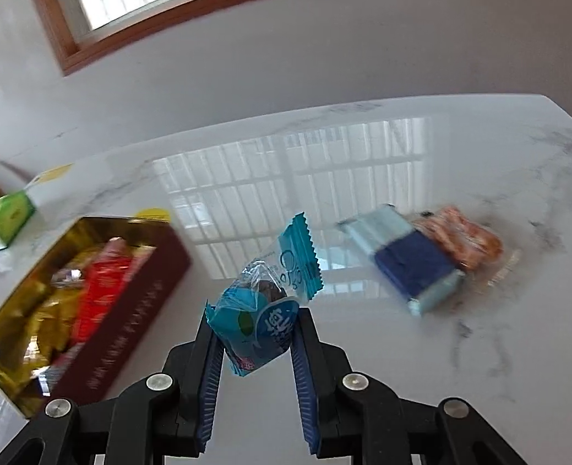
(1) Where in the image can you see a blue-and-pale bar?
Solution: (x=410, y=261)
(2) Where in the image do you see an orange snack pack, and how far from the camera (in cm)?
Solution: (x=462, y=236), 26.3 cm
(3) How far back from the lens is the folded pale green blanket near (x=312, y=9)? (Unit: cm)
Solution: no folded pale green blanket in view
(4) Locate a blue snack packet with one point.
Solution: (x=267, y=303)
